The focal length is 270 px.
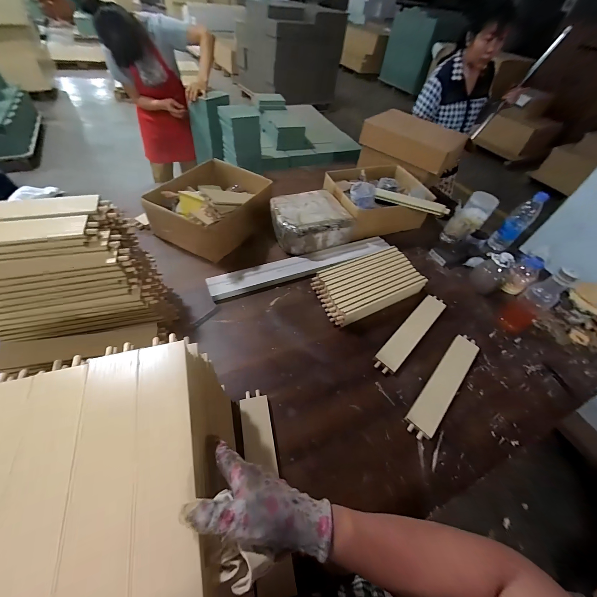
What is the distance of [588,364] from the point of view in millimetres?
682

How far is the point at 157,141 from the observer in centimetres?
158.7

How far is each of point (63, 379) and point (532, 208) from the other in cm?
115.9

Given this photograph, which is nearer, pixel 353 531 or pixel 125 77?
pixel 353 531

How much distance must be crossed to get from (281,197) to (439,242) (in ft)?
1.832

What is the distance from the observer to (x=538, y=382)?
0.633 m

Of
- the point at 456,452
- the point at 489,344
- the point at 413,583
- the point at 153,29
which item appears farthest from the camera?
the point at 153,29

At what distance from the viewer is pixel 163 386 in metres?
0.318

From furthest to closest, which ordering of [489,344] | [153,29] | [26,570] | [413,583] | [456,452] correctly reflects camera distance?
[153,29] → [489,344] → [456,452] → [413,583] → [26,570]

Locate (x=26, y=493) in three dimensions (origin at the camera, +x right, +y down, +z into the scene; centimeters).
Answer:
(-24.9, 17.9, 24.5)

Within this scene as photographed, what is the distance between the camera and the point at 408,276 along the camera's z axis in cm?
75.0

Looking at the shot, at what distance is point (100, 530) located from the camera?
0.236 meters

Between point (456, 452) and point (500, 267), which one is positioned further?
point (500, 267)

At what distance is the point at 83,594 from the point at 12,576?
0.196 feet

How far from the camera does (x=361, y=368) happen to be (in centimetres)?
61.5

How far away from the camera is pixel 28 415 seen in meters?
0.286

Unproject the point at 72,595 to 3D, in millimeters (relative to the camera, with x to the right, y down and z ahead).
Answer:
(-178, 233, 210)

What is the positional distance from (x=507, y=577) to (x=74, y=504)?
40.0 cm

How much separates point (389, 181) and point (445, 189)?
1020 mm

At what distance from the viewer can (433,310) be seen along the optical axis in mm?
718

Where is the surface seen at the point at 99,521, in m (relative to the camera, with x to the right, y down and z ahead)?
(-0.178, 0.199, 0.239)

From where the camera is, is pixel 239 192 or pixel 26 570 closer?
pixel 26 570

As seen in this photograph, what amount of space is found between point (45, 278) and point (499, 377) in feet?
3.143
